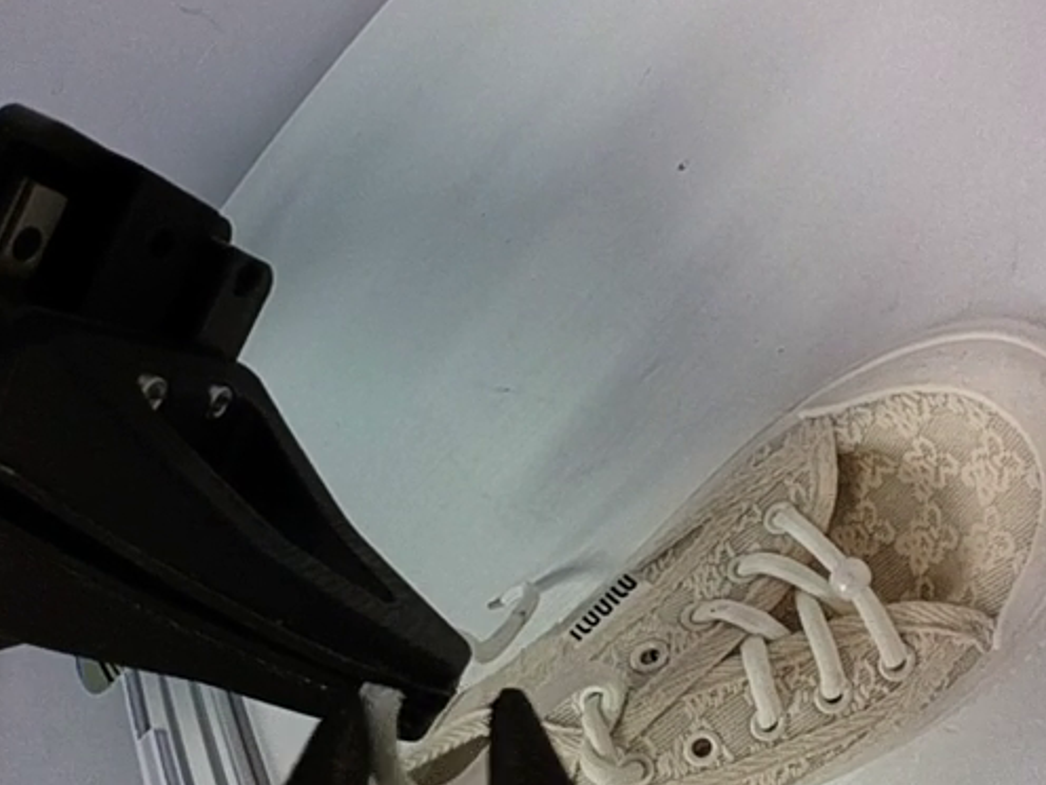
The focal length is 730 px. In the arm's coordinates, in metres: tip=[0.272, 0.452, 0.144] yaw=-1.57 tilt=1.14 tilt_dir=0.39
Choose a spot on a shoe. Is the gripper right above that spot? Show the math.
Shoe: pixel (907, 532)
Spot straight below the gripper: (658, 711)
Error right in the image ≈ 0.060 m
Error up in the image ≈ 0.033 m
Image right, in the arm's axes = (cos(yaw), sin(yaw)) = (cos(-1.57), sin(-1.57)) = (0.001, -1.000)
Image up, in the arm's axes = (-sin(yaw), cos(yaw)) = (1.000, 0.001)
Move = error right × image right + error up × image up = 0.060 × (0.001, -1.000) + 0.033 × (1.000, 0.001) = (0.033, -0.060) m
New position = tip + move = (0.272, 0.452) + (0.033, -0.060) = (0.305, 0.392) m
Distance to move = √(0.033² + (-0.060)²) = 0.068 m
Lined up (within 0.02 m)? 0.068 ≥ 0.02, so no
